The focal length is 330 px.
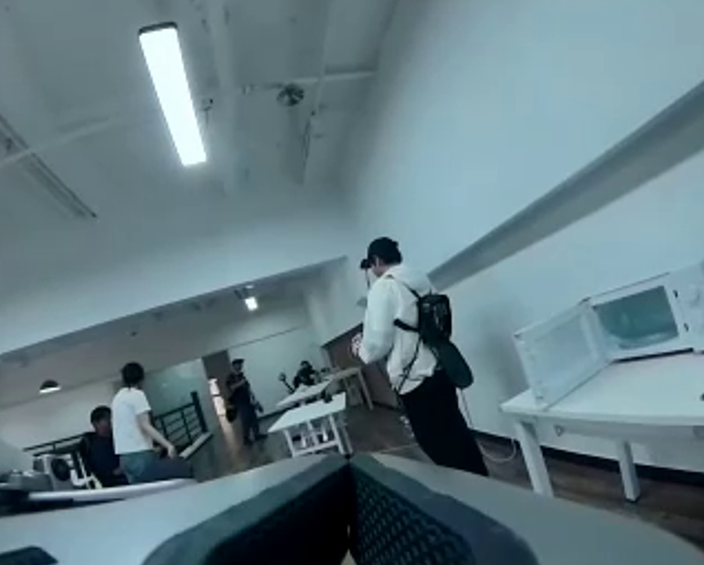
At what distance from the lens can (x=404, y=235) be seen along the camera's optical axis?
9.095 feet

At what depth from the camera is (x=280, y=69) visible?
243.0 cm

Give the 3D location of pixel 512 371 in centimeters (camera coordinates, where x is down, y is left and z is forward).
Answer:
(60.8, -110.6, 212.6)

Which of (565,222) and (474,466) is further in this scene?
(474,466)

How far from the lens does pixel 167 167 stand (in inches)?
124.48

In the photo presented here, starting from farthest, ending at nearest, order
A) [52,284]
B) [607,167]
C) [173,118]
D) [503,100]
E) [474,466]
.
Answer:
[52,284], [173,118], [474,466], [503,100], [607,167]

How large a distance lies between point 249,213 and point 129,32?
2200 millimetres

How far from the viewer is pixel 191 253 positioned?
344.0 centimetres

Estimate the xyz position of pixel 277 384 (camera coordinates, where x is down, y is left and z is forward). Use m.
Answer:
(1.604, 1.173, 5.073)

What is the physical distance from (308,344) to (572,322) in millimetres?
4616

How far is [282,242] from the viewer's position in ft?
12.12

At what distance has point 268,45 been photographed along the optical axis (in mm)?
2180

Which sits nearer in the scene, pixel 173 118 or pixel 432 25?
pixel 432 25

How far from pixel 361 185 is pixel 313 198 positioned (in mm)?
815

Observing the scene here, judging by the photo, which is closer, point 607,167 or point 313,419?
point 607,167

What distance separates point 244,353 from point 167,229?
2408 mm

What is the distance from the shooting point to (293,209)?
12.519ft

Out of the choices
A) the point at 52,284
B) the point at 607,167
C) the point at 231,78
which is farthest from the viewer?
the point at 52,284

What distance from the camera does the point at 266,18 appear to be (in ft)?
6.41

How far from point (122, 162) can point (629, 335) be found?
13.187ft

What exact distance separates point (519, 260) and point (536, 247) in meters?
0.17

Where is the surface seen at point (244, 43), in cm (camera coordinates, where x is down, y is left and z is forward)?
(-174.7, 78.4, 209.4)

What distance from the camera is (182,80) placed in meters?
1.69
